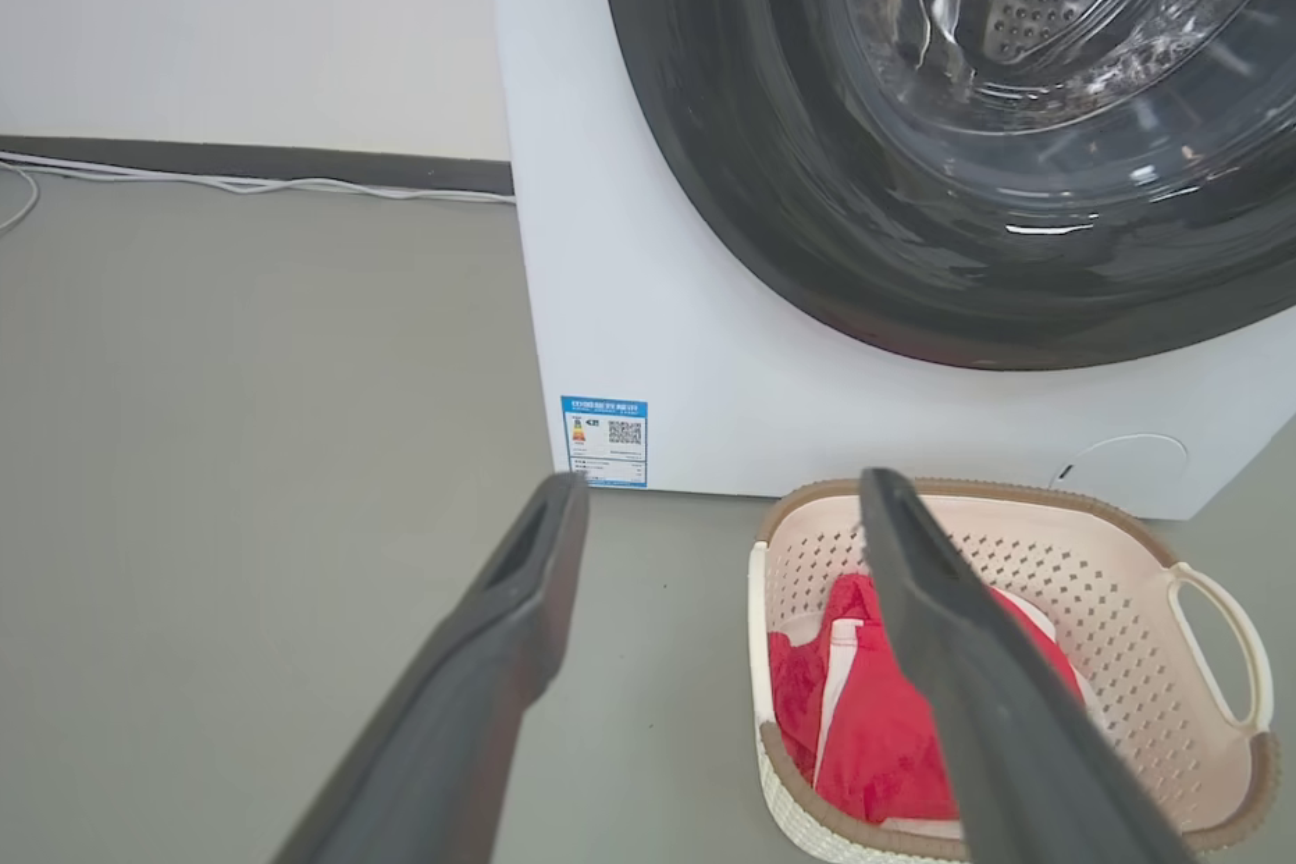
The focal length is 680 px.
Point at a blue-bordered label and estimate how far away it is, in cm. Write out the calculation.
Position in the image: (604, 422)
Opposite edges: (566, 442), (647, 442)
Apparent size = 647 - 566 = 81 px
Actual size: about 7.1 cm
Distance from the camera = focal length * actual size / apparent size = 680 * 7.1 / 81 = 59.6 cm
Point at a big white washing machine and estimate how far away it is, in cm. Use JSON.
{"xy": [993, 178], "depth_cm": 41.2}
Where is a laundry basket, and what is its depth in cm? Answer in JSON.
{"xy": [1054, 544], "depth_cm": 52.2}
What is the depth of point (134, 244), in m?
0.902
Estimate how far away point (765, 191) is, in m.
0.388
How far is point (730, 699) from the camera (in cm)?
52.9
